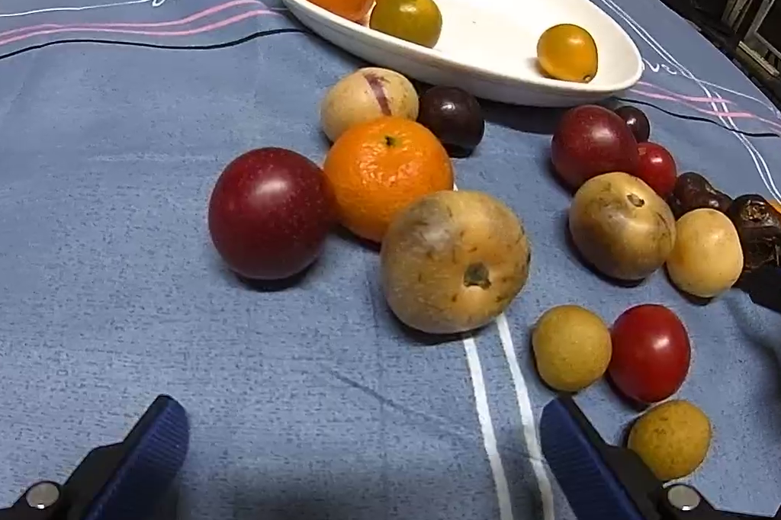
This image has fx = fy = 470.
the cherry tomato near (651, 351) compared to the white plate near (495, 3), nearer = The cherry tomato
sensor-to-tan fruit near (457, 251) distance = 12.1 cm
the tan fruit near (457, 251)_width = 4.3 cm
